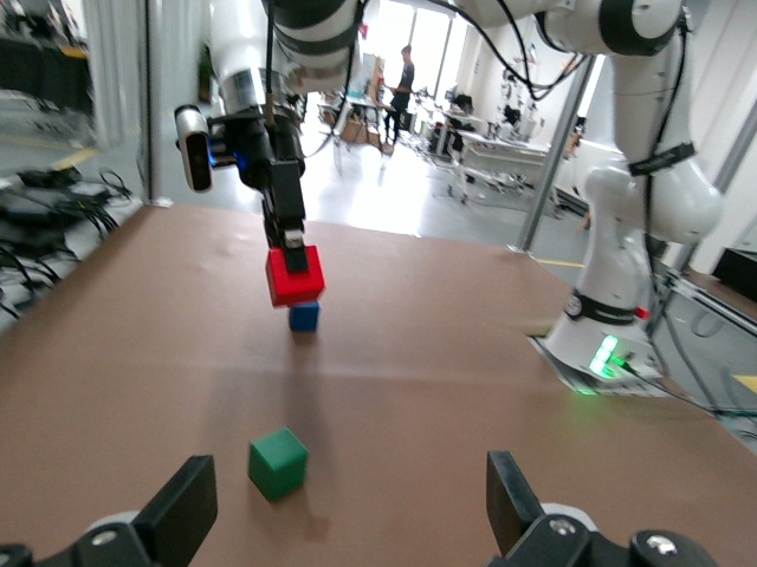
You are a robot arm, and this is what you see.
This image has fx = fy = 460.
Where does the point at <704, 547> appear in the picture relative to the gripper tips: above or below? below
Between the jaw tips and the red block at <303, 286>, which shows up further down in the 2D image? the jaw tips
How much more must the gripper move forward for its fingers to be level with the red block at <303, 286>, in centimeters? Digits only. 35.3
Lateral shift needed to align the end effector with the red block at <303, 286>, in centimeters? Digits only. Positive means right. -7.8
